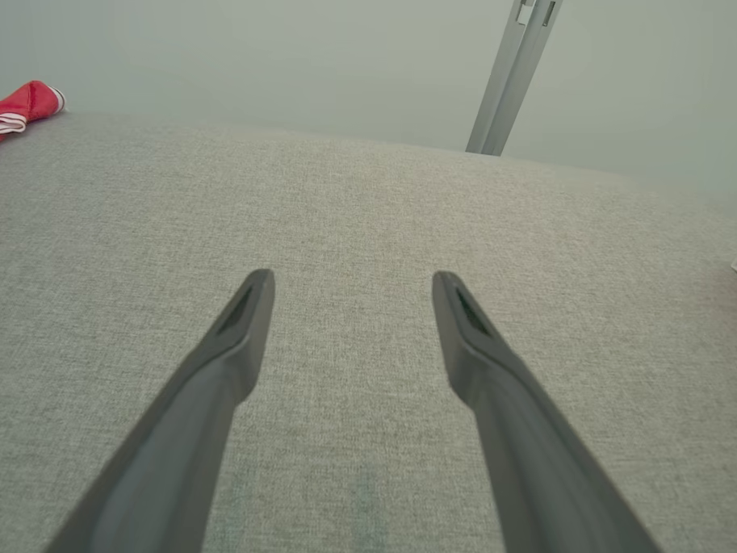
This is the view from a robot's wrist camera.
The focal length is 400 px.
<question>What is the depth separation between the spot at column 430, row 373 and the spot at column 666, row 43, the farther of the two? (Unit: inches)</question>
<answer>Around 17.4 inches</answer>
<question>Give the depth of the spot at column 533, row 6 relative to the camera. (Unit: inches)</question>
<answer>Around 23.5 inches</answer>
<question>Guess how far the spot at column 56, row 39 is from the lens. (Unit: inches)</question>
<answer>Around 22.5 inches</answer>
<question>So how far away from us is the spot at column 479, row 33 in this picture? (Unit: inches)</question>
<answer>Around 24.1 inches</answer>
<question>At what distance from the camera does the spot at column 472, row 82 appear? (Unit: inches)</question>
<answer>Around 26.0 inches</answer>
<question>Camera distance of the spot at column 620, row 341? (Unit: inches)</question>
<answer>Around 9.1 inches</answer>
